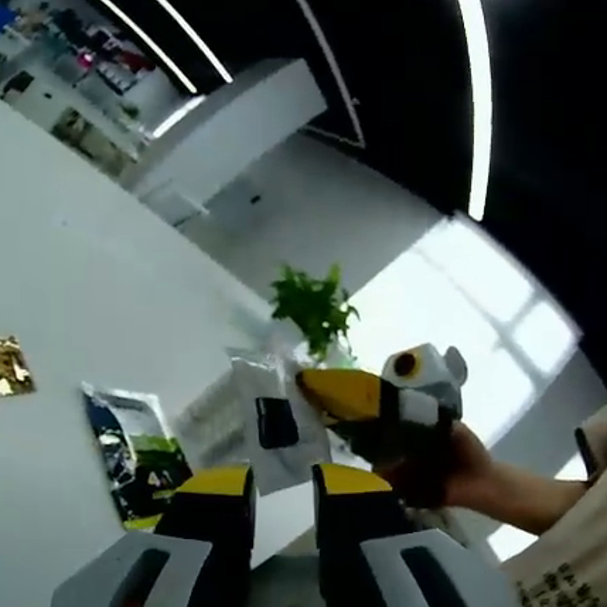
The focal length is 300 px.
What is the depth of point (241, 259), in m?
3.003
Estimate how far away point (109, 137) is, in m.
1.651
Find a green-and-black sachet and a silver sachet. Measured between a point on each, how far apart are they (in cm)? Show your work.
Green-and-black sachet: pixel (133, 456), depth ≈ 26.3 cm
Silver sachet: pixel (270, 428), depth ≈ 12.4 cm
Difference in the image plane ≈ 16.4 cm
Depth difference = 26.3 - 12.4 = 13.9 cm
Total distance = sqrt(difference in the image plane^2 + depth difference^2) = sqrt(16.4^2 + 13.9^2) = 21.5 cm
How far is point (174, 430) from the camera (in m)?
0.354
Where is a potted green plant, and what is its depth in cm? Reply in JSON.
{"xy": [311, 303], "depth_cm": 107.7}
